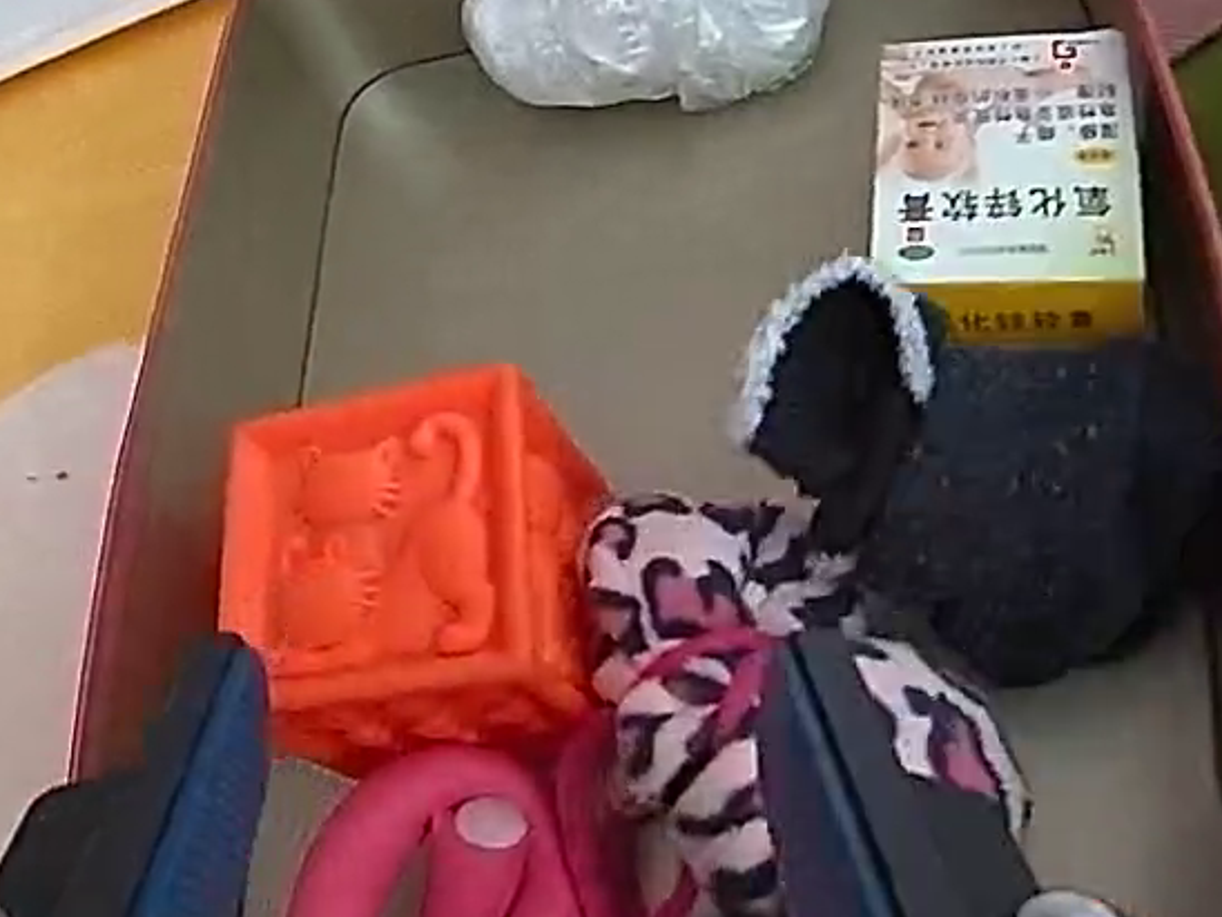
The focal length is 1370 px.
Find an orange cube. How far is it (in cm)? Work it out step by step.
Position in the image: (404, 541)
Edges: (219, 604), (579, 542)
Apparent size = √((579 − 219)² + (604 − 542)²) = 365 px
Physical size ≈ 5.9 cm
Distance = focal length × physical size / apparent size = 1370 × 5.9 / 365 = 22.1 cm
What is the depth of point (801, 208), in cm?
27.6
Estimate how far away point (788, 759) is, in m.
0.102
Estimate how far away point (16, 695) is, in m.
0.287
